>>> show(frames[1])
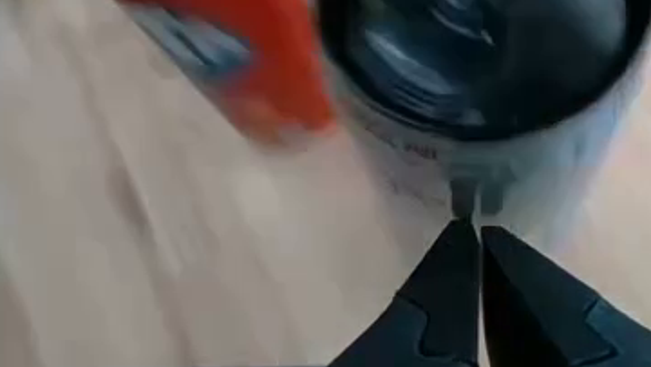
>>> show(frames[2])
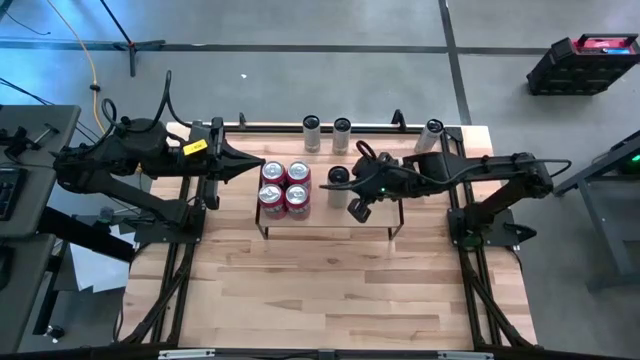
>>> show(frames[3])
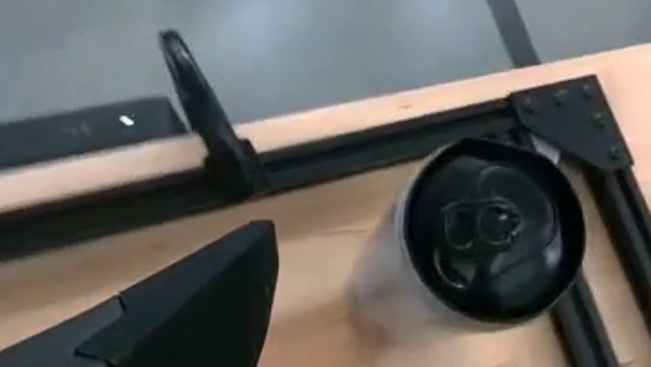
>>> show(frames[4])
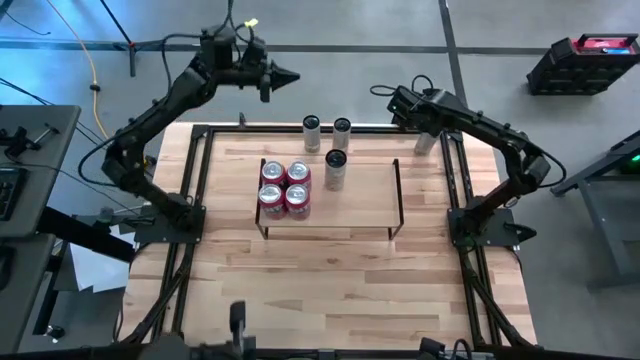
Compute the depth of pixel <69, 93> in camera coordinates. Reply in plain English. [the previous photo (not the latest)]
Close to 123.5 cm.
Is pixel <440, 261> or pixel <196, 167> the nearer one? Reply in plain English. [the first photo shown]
Should be pixel <440, 261>.
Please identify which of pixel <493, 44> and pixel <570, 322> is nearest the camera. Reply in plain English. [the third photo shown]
Looks like pixel <570, 322>.
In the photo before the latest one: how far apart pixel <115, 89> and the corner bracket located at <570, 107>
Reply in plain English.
The distance is about 107.9 cm.
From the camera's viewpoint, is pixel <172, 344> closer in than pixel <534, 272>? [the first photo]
no
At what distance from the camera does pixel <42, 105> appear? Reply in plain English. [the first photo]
The camera is 49.9 cm from pixel <42, 105>.
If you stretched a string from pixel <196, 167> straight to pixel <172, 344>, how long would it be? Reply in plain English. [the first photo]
Somewhere around 12.2 cm.
